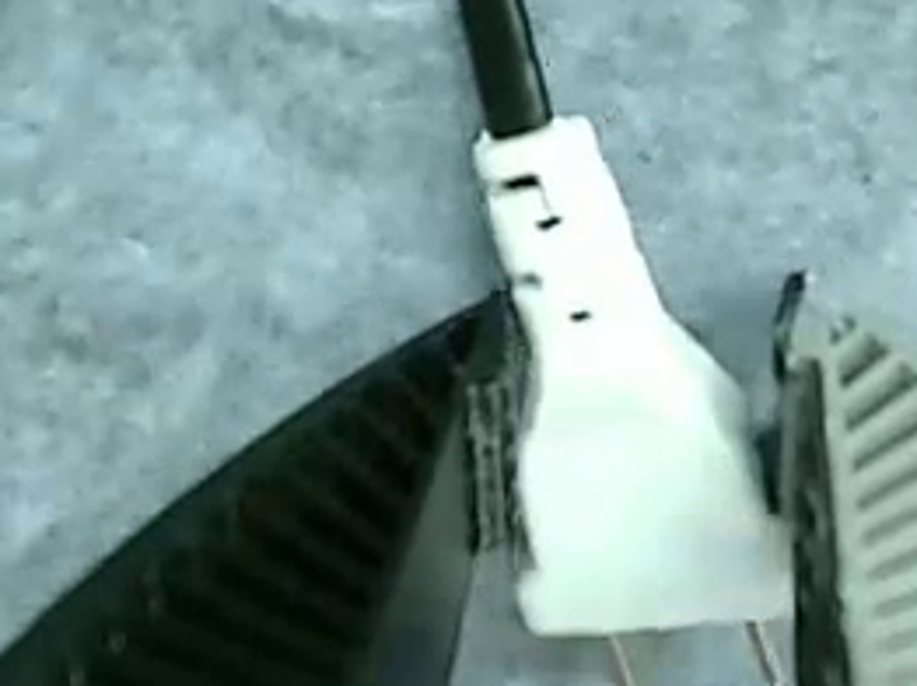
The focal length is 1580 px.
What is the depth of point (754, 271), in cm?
13.8
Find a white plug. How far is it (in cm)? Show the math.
Location: (652, 533)
Opposite edges: (615, 181), (658, 627)
Size in pixels = √((658 - 615)² + (627 - 181)²) = 448 px
Real size ≈ 3.6 cm
Depth = focal length · real size / size in pixels = 1580 · 3.6 / 448 = 12.7 cm
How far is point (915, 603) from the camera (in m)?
0.09
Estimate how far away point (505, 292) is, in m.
0.13
